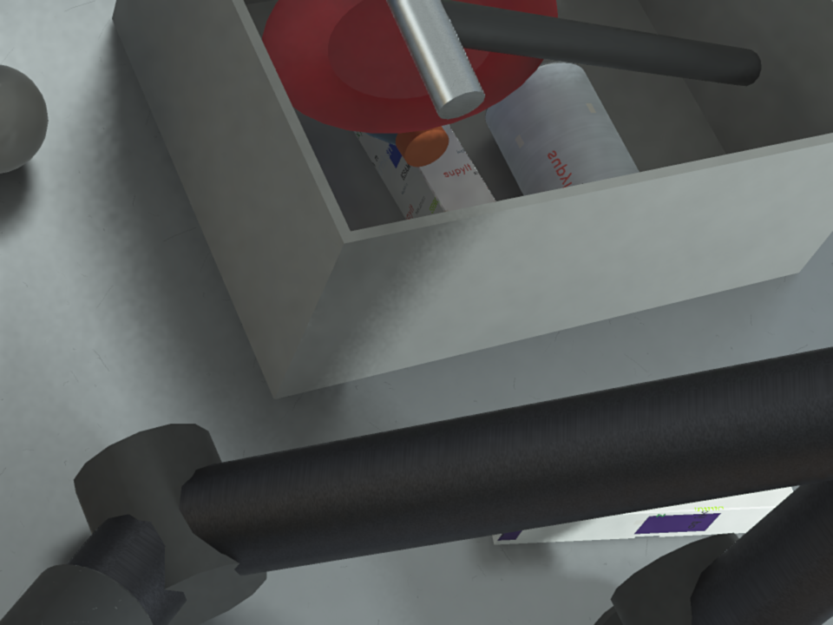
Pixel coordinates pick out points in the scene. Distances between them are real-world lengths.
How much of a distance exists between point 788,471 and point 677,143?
519mm

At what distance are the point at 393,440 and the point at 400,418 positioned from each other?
0.705 feet

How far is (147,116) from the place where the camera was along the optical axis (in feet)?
4.130

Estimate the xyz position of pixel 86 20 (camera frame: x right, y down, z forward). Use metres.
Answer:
(-0.219, -0.193, 1.287)

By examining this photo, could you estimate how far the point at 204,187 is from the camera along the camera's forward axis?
47.42 inches

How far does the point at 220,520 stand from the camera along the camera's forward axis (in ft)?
3.282

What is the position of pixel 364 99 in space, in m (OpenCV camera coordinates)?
(-0.031, -0.126, 1.152)

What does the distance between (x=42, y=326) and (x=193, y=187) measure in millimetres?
137

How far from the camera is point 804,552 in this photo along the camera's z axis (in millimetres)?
954

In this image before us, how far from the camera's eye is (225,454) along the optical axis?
45.00 inches

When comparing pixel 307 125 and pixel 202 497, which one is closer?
pixel 202 497

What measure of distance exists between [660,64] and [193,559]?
1.425 ft

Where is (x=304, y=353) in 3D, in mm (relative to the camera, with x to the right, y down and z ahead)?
(-66, 24, 1134)

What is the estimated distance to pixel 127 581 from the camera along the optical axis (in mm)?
981

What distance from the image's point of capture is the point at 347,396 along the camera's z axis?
118.9cm

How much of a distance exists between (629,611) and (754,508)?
0.165 metres

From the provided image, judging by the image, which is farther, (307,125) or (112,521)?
(307,125)

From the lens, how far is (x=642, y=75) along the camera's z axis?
4.595 ft

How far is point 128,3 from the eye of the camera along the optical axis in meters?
1.258

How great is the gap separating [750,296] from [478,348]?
21.1 cm

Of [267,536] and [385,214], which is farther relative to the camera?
[385,214]
